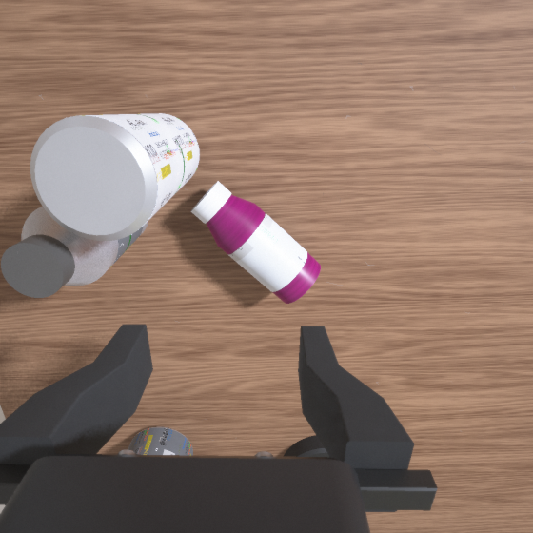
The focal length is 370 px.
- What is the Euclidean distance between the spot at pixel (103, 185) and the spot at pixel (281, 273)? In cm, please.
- 15 cm.
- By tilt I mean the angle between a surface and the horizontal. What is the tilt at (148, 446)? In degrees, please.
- 90 degrees.
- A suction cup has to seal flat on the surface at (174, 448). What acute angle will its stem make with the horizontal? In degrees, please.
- 0 degrees.
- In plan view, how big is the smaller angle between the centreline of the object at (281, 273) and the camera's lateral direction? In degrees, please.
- 44 degrees.
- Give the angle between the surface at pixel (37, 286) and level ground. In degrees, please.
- 0 degrees.
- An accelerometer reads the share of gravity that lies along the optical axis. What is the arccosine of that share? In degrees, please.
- 23 degrees.
